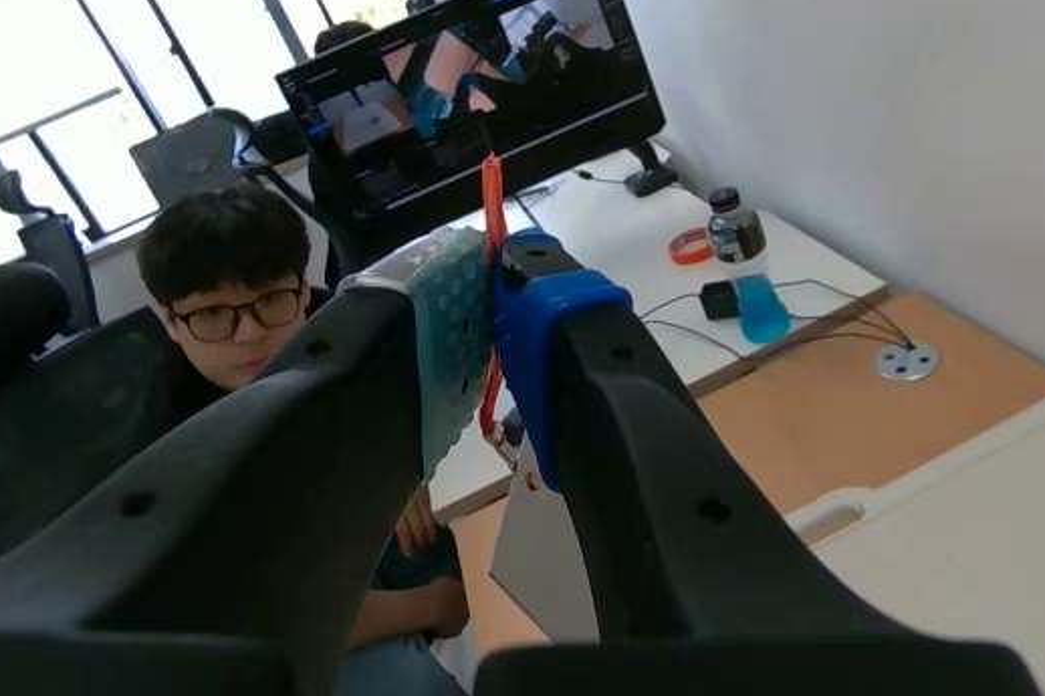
Measure longest side of the monitor at 525,69.
(A) 0.60 meters (B) 0.33 meters
Answer:
A
Let's figure out how wide the monitor at 525,69 is.
(A) 0.60 meters (B) 0.22 meters (C) 0.13 meters (D) 0.36 meters
Answer:
D
Estimate how far from the lens the monitor at 525,69 is.
(A) 1.42 meters (B) 2.28 meters (C) 0.89 meters
Answer:
A
